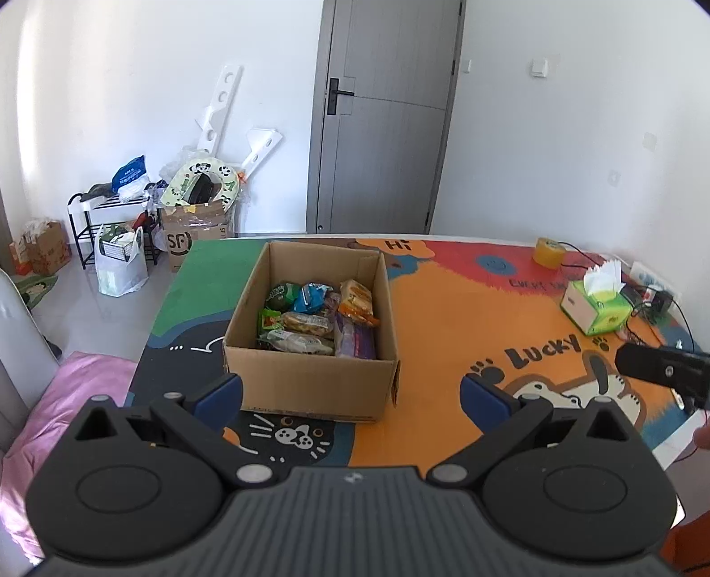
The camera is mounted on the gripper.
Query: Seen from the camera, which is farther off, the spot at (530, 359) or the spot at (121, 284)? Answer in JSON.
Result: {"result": "spot at (121, 284)"}
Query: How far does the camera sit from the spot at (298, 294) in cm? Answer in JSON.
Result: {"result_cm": 43.1}
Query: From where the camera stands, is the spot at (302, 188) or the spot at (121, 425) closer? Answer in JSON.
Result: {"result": "spot at (121, 425)"}
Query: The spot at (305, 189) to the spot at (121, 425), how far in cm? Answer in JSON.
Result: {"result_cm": 207.7}
